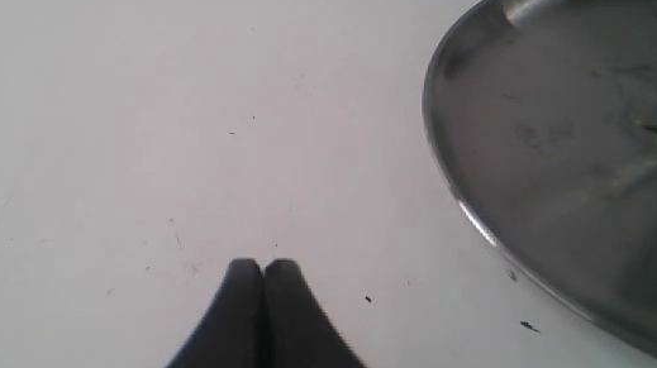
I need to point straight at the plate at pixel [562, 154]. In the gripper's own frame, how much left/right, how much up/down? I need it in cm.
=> right: 13.7 cm and down: 3.4 cm
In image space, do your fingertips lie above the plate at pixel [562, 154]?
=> no
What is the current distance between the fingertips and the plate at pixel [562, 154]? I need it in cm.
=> about 21.5 cm
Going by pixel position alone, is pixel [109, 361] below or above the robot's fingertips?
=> below
